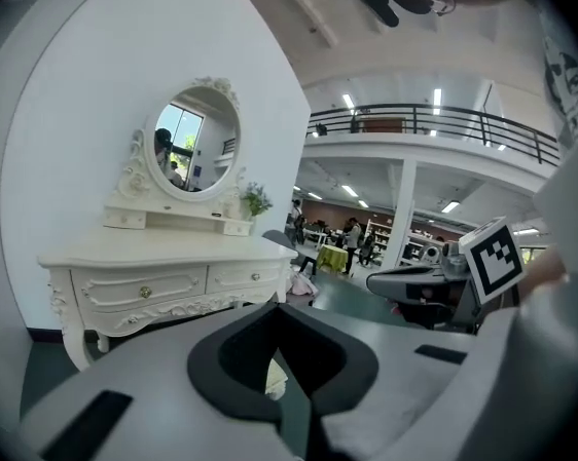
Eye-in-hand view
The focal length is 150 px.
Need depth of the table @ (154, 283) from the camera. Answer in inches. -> 13.6 in
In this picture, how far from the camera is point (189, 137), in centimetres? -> 66.2 cm
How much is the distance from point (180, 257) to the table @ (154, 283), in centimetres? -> 11.2 cm
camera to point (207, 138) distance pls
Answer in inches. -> 29.0 in
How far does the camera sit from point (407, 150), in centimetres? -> 222.4 cm
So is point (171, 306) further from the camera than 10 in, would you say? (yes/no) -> Yes
